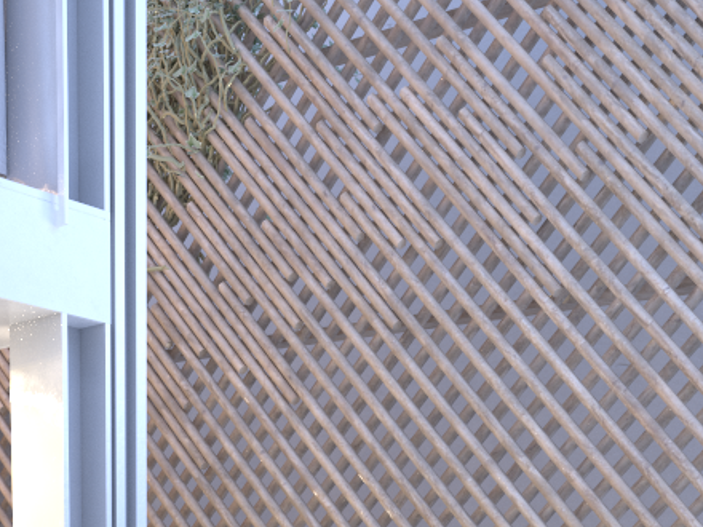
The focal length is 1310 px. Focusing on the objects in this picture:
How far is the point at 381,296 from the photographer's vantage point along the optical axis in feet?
13.7

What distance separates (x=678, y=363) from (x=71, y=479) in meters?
1.81

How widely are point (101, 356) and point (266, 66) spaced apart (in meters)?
2.52

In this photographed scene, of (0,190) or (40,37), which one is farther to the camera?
(40,37)

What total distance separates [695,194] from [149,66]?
1843mm

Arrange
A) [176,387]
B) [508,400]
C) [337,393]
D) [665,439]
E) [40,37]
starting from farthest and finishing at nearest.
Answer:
1. [176,387]
2. [337,393]
3. [508,400]
4. [665,439]
5. [40,37]

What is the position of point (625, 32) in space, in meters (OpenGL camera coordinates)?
(0.69, 0.52, -3.85)

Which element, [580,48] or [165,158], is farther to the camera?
[165,158]

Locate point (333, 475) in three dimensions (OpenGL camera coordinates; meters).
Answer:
(-0.06, -0.58, -4.12)

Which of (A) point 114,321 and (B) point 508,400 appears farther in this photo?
(B) point 508,400

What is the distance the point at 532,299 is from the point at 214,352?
1123 millimetres

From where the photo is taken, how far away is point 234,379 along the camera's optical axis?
4.45 meters

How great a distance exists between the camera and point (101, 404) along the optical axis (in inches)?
88.4

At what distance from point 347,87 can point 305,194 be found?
30 cm

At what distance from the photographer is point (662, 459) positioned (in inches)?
139

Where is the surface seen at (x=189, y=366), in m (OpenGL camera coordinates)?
(-0.54, -0.31, -4.67)

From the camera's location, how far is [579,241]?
3.78 meters

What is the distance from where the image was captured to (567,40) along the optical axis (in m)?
3.95

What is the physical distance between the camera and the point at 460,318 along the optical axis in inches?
161

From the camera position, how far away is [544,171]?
553 cm

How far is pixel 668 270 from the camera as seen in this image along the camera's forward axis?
5032 mm

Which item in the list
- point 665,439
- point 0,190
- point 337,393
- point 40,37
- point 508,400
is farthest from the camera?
point 337,393

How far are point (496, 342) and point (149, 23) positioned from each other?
65.5 inches
